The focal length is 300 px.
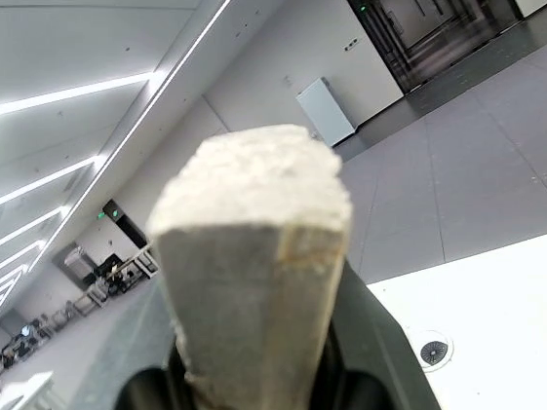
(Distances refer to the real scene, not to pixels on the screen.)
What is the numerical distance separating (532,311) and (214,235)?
0.370 m

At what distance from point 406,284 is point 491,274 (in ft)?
0.337

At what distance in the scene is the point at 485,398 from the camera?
25.5cm

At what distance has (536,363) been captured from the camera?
0.252m

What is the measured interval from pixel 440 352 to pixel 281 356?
0.338 meters

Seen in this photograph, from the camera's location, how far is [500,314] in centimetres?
30.9

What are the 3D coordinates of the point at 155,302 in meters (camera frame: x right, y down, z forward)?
(-0.026, 0.021, 0.063)

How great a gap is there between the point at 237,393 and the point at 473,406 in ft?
0.987

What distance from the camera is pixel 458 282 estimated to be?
0.373m

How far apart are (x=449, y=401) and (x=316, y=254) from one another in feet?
1.052

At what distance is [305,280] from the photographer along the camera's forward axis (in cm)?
5.1

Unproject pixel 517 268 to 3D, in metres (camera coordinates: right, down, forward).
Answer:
(0.273, 0.071, 0.340)

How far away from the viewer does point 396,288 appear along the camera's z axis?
43.3 centimetres

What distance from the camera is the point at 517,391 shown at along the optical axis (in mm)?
245

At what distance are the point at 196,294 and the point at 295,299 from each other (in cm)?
1.8

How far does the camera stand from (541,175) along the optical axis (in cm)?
163.7

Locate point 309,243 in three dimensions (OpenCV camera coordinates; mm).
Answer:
(6, 6, 48)

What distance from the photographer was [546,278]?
1.015ft
